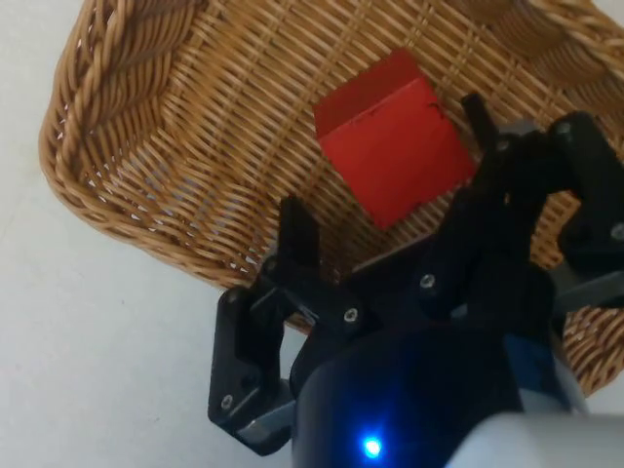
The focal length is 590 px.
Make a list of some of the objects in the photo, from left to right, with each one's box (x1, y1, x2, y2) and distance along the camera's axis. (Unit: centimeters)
- brown wicker basket: [40, 0, 624, 393], 29.6 cm
- red cube: [315, 49, 475, 228], 23.6 cm

